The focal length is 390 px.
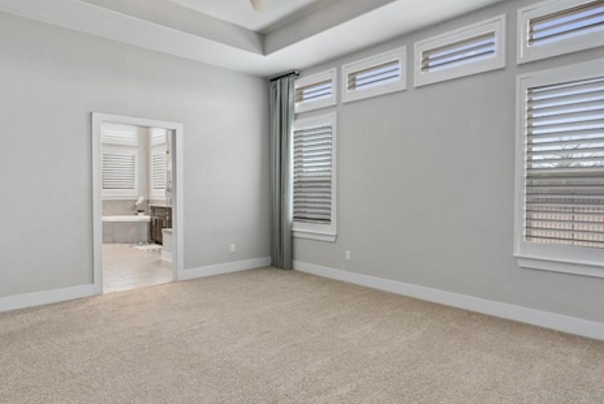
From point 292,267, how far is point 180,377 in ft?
11.9

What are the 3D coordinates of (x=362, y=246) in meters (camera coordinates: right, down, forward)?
(0.81, 0.60, 5.27)

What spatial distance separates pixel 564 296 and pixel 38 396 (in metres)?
4.14

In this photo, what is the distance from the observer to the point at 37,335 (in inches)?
134

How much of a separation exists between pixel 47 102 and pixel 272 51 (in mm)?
2758

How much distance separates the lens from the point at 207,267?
578 centimetres

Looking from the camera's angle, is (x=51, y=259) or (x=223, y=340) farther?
(x=51, y=259)

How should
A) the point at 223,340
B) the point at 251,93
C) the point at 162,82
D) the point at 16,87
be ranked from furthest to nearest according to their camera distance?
the point at 251,93, the point at 162,82, the point at 16,87, the point at 223,340

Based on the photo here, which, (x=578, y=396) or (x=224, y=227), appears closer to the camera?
(x=578, y=396)

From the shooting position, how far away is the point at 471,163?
417cm

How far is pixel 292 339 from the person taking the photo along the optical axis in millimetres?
3358

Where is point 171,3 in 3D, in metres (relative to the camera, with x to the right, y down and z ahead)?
(-1.50, -2.28, 4.43)

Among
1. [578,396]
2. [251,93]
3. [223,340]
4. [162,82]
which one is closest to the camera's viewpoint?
[578,396]

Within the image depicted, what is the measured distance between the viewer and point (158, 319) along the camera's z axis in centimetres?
384

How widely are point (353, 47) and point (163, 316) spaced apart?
3941mm

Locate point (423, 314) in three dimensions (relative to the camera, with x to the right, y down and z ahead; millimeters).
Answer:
(1236, 1143, 4028)

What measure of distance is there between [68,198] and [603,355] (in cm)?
535

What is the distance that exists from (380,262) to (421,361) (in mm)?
2156

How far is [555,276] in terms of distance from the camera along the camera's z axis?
361cm

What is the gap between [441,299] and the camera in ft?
14.5

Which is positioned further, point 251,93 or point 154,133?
point 154,133

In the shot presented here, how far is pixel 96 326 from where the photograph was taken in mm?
3641

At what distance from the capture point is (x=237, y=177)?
614 cm
